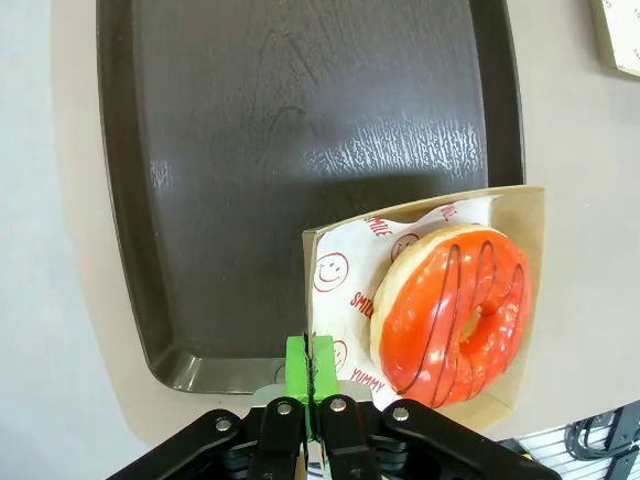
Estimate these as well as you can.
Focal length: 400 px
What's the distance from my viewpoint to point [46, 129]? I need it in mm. 273mm.
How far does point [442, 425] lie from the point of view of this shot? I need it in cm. 8.9cm.
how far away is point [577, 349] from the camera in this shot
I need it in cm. 30.1cm.
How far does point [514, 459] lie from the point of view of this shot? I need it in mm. 74mm.
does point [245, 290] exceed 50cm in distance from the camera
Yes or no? No.
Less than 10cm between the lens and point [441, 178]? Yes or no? No.
